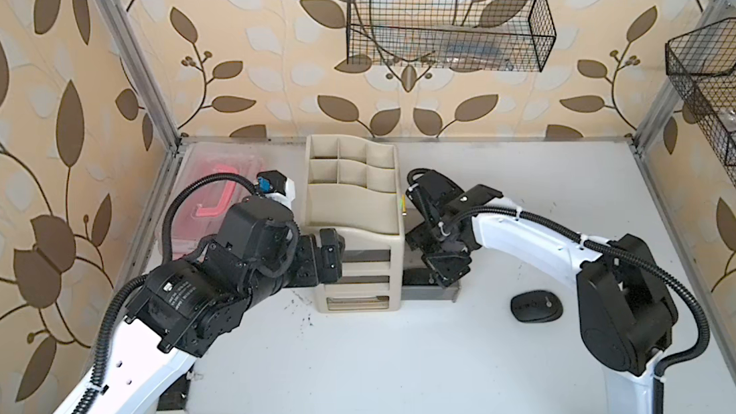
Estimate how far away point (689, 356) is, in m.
0.51
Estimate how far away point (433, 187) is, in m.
0.77
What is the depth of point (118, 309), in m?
0.44
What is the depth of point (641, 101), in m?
1.18
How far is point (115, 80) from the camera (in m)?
1.07
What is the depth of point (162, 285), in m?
0.45
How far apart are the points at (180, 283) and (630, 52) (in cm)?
104.0
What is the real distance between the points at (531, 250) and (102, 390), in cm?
46.7
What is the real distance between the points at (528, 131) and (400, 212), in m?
0.61
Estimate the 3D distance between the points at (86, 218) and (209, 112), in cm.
39.5
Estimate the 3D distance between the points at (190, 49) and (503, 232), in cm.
80.7
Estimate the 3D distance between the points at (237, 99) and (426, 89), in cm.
44.8
